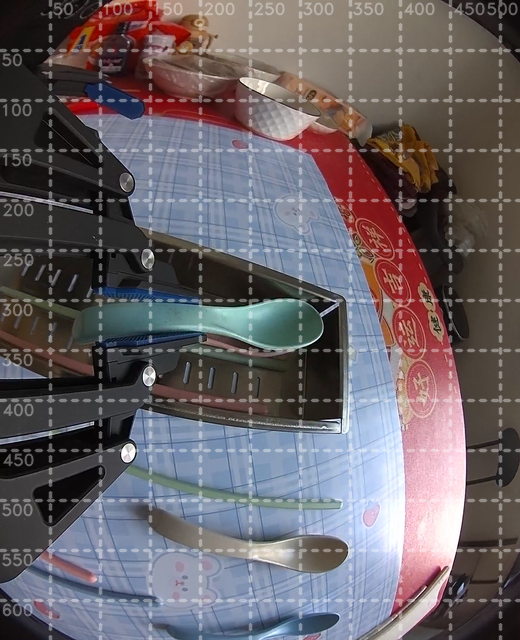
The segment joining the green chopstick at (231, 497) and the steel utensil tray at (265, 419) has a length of 0.067 meters.
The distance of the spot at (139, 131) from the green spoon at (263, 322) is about 0.290 meters.
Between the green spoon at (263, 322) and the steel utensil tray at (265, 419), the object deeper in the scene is the green spoon.
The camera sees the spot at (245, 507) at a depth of 0.126 meters.
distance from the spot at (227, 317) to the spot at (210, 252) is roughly 0.042 meters
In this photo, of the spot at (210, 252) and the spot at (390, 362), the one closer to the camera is the spot at (210, 252).
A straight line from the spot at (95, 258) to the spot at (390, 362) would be 0.265 meters long.
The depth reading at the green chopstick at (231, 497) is 0.125 meters.
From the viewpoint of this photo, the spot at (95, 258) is 0.066 meters away.
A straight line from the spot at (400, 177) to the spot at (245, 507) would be 0.794 meters long.
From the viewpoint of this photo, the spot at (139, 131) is 0.222 meters away.
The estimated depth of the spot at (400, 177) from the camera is 0.539 meters.
